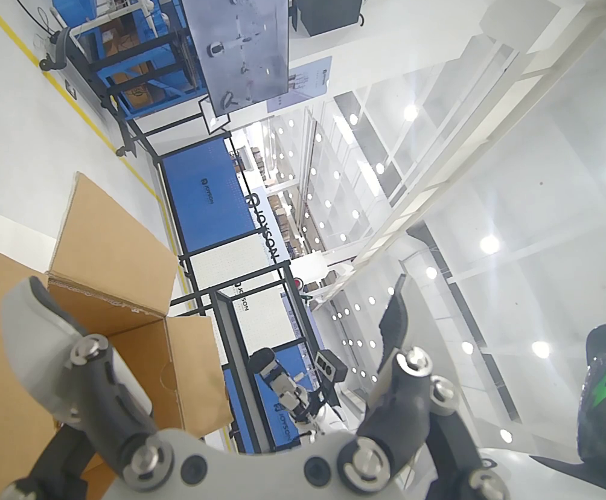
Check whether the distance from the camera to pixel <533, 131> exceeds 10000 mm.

nope

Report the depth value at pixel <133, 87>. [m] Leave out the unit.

2.432

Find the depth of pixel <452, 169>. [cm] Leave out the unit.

499.8

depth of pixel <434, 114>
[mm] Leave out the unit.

4777

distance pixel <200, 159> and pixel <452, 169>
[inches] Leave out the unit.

154.8

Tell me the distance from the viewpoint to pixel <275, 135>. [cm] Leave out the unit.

552.9

